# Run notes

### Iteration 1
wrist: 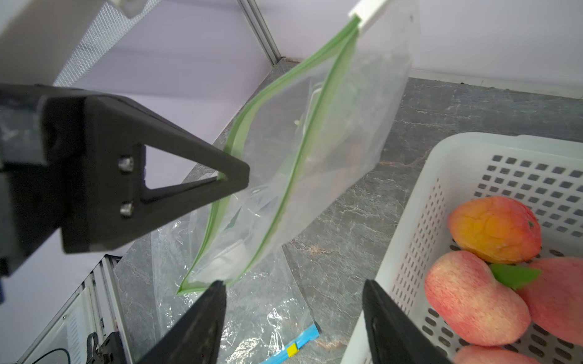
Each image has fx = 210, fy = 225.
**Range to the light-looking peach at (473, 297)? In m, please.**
0.186m from the camera.

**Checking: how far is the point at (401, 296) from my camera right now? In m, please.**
About 0.221m.


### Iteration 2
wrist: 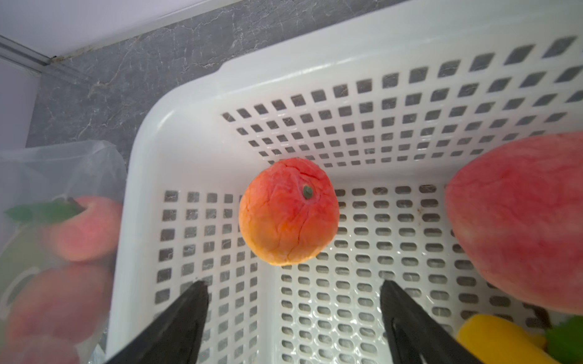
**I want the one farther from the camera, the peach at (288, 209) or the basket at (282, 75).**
The peach, by depth.

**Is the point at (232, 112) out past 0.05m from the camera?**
Yes


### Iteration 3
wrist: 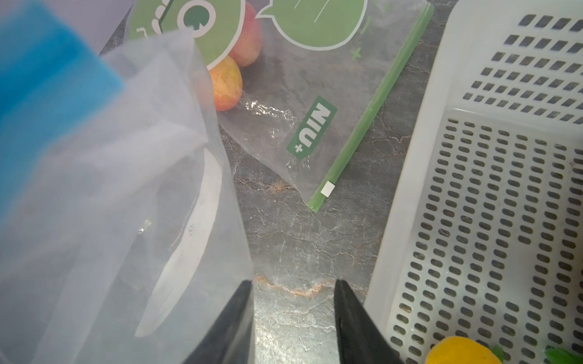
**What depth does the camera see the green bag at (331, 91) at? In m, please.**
Roughly 0.227m.


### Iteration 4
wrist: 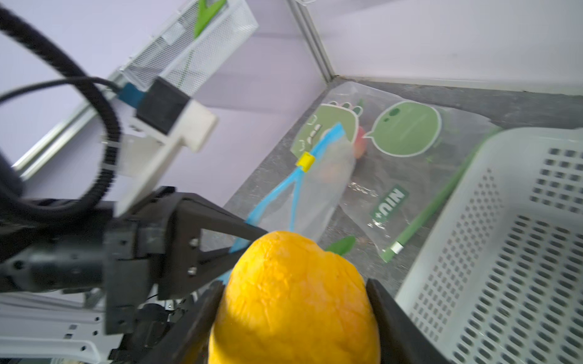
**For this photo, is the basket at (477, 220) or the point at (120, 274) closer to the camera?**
It's the point at (120, 274).

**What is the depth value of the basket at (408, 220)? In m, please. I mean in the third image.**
It's 0.126m away.

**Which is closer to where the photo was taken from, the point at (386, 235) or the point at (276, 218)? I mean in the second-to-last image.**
The point at (386, 235), I think.

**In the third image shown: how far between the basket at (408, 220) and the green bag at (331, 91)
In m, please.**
Looks like 0.155m.

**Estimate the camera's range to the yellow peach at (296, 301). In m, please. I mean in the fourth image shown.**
I'd estimate 0.072m.

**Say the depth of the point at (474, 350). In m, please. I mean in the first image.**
Around 0.188m.

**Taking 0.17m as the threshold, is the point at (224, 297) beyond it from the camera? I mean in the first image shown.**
No

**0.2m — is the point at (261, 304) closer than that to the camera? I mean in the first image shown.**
No

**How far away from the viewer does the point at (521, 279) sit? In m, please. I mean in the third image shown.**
Estimated at 0.189m.

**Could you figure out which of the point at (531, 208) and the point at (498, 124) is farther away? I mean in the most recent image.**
Farther: the point at (498, 124)

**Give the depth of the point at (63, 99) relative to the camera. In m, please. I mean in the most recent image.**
0.428m, roughly.

